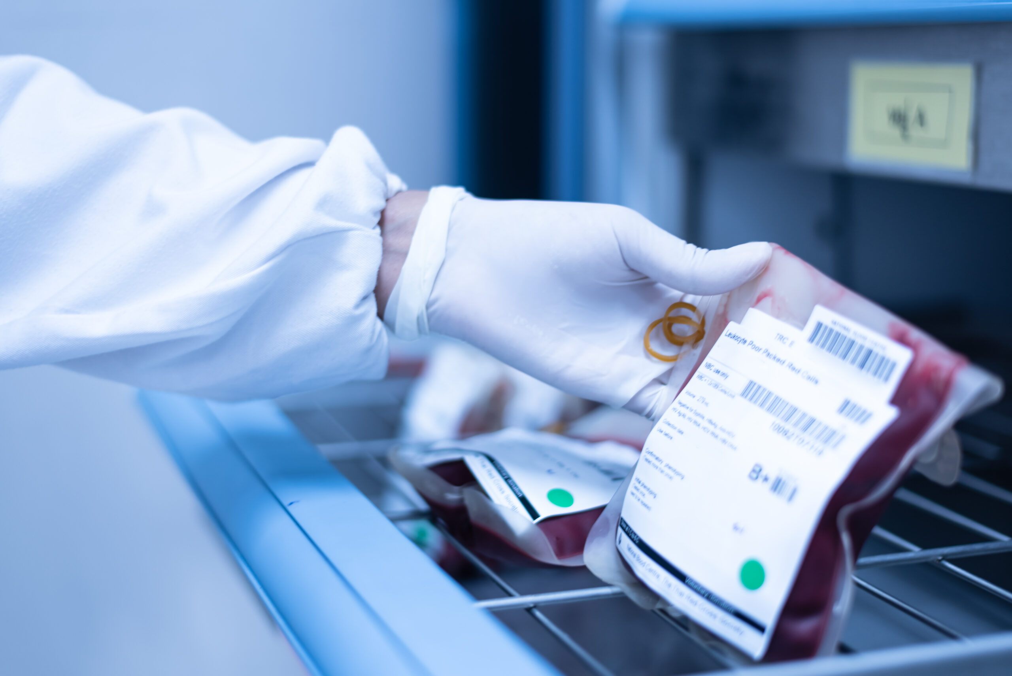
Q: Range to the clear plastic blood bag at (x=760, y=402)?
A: 18.6 inches
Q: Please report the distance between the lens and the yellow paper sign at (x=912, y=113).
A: 27.2 inches
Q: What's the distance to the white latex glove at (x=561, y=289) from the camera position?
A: 23.4 inches
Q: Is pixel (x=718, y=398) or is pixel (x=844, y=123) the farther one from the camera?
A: pixel (x=844, y=123)
